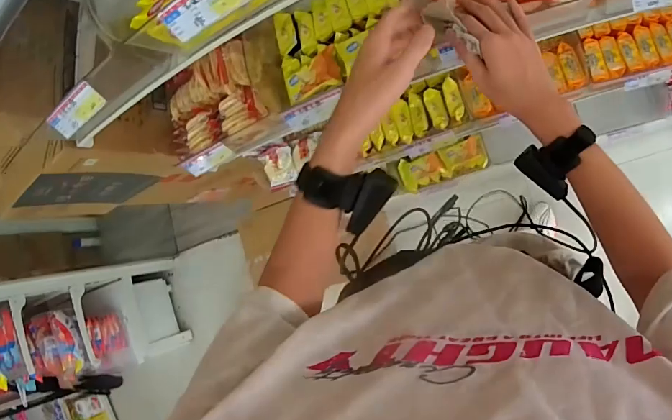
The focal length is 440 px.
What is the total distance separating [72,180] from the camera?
2.487 ft

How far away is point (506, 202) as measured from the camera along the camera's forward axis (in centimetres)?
107.0

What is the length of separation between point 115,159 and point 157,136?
95 millimetres

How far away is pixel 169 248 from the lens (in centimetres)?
231.6

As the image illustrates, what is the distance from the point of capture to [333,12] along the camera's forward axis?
2.117 feet

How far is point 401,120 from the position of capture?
2.827 ft

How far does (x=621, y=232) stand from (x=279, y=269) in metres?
0.364

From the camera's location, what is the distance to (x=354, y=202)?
1.465 feet

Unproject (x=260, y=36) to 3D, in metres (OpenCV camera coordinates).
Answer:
(-0.137, -0.285, 0.692)

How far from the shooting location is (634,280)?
15.49 inches

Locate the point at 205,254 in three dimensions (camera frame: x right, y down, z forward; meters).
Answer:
(-0.633, 0.209, 2.059)

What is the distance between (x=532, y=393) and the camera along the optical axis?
0.241 m

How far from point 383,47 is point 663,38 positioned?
2.094ft

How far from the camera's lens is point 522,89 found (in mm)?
432

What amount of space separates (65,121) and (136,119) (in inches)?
11.00

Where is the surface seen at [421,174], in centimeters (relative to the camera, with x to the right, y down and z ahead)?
(21.8, -9.0, 111.1)
